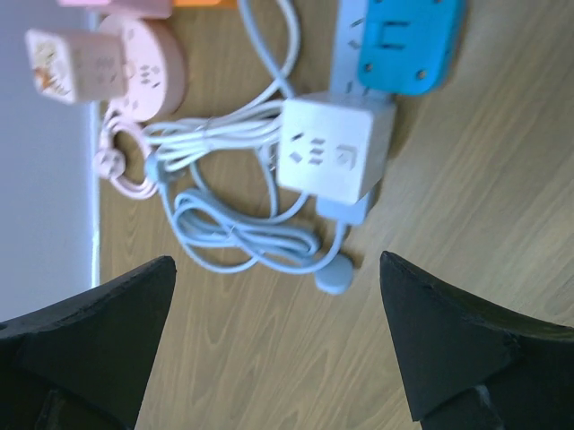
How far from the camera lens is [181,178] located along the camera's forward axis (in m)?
0.41

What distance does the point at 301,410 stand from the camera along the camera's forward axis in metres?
0.46

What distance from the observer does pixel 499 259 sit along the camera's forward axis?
279mm

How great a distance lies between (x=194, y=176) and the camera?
0.39 metres

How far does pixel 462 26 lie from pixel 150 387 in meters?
0.70

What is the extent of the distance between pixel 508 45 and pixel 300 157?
15.4 centimetres

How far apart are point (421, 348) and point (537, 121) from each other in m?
0.21

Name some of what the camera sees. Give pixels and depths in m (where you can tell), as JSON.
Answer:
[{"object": "pale blue socket strip", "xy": [348, 208]}, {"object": "white cube plug", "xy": [334, 149], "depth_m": 0.216}, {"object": "bright blue socket", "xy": [407, 39], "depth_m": 0.208}]

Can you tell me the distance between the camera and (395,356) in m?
0.36

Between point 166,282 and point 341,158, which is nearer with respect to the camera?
point 166,282

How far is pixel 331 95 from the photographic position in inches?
9.69

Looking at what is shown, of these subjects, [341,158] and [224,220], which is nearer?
[341,158]

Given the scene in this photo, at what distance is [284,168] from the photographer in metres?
0.24

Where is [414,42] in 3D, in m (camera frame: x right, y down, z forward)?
(0.074, -0.103, 0.207)

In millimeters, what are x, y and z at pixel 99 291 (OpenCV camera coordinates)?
(-56, 22, 103)

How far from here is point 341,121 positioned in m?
0.21

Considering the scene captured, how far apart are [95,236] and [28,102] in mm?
225

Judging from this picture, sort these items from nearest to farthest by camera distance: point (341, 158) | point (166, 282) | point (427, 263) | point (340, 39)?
point (166, 282)
point (341, 158)
point (340, 39)
point (427, 263)
